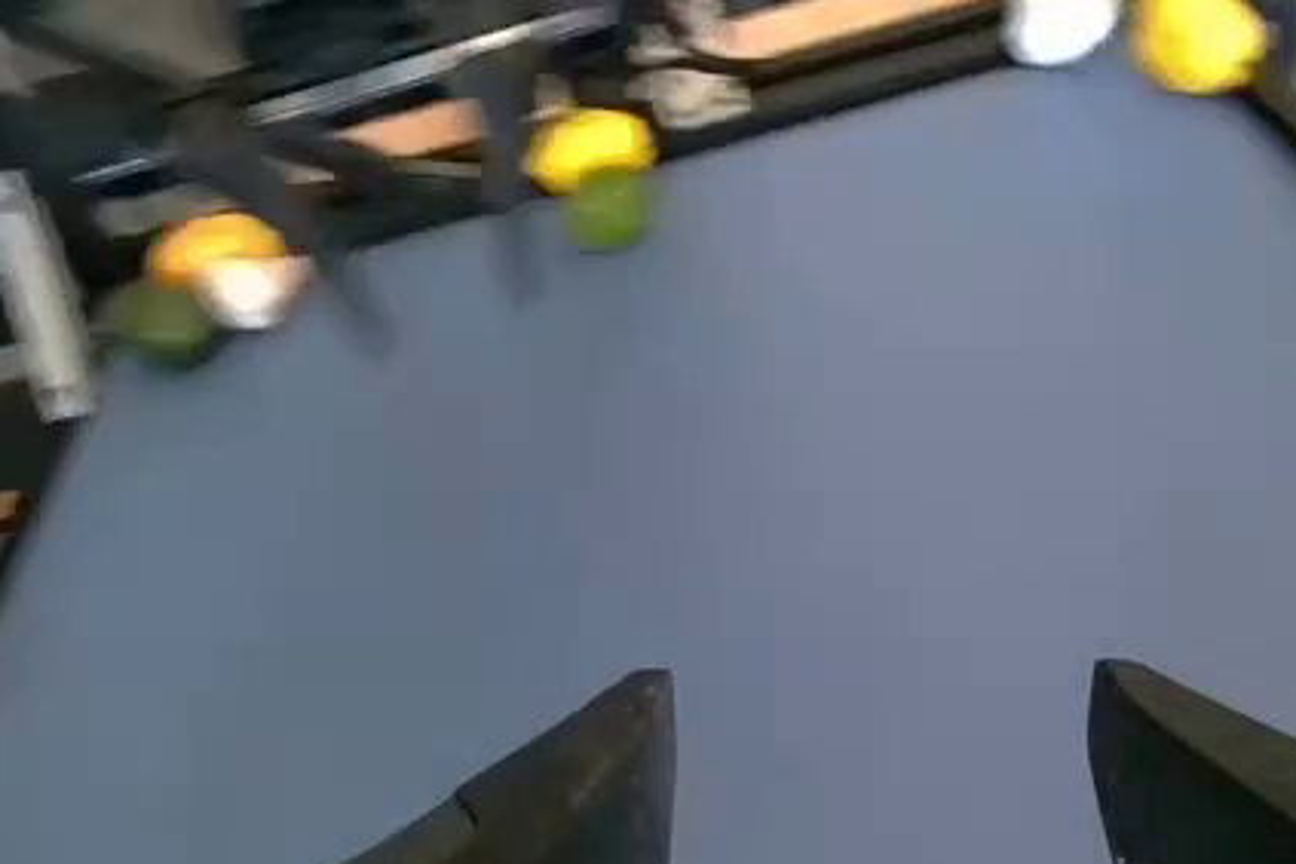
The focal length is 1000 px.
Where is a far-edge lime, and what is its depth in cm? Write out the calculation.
Position in the image: (608, 212)
Edge pixels: (565, 209), (651, 209)
Size in the image = 651 - 565 = 86 px
Physical size ≈ 5.2 cm
Distance from the camera = focal length × physical size / size in the image = 1000 × 5.2 / 86 = 60.5 cm
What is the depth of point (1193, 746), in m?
0.08
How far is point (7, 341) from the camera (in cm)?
70.3
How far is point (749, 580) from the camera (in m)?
0.43
